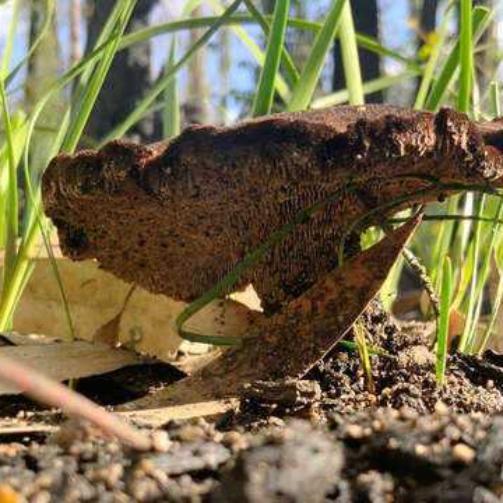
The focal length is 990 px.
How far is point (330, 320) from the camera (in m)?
0.15
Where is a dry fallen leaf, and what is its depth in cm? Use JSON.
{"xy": [113, 310], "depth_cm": 21.3}
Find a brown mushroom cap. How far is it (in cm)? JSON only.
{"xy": [273, 185], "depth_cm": 15.0}
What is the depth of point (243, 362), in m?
0.16
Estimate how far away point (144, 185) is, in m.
0.15
